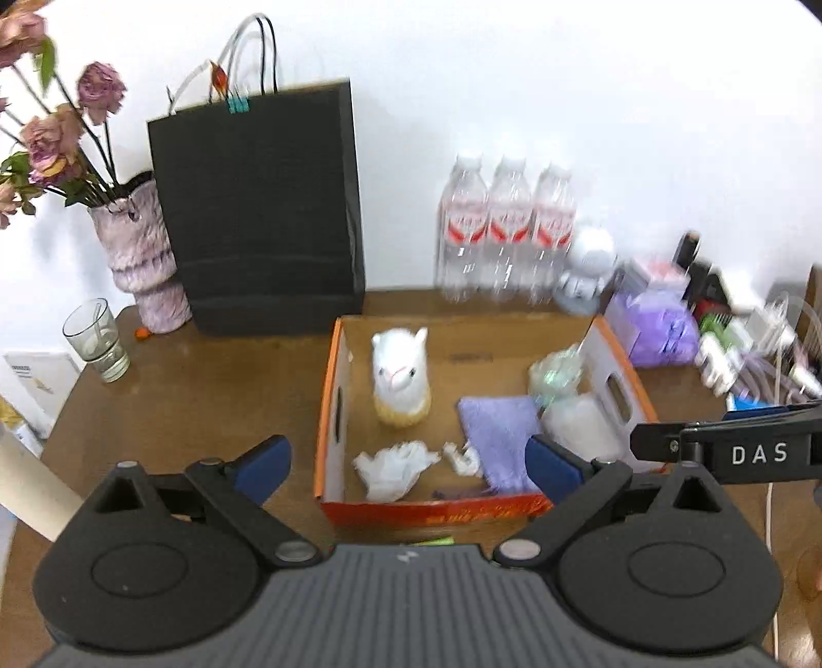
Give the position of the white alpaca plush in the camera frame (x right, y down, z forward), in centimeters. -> -0.7, 1.4, 33.2
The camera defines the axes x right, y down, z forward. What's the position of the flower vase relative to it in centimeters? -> -36.7, -15.5, 38.8
